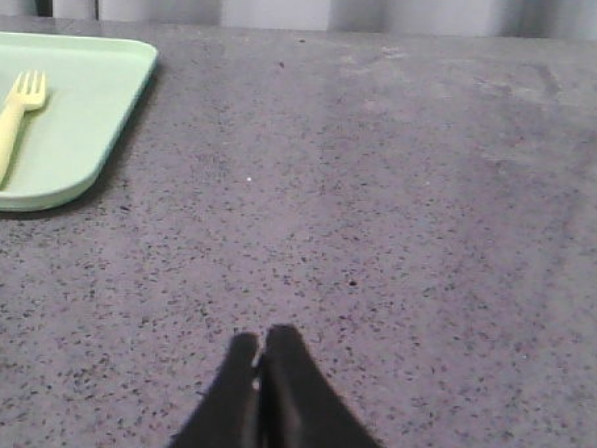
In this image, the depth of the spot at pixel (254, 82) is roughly 50.3cm.
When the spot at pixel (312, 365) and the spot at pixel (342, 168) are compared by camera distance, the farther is the spot at pixel (342, 168).
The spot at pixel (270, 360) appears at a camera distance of 10.0cm.
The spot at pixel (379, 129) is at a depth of 43.8cm.
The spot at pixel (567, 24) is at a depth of 66.5cm.
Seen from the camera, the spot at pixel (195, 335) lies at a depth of 25.0cm.
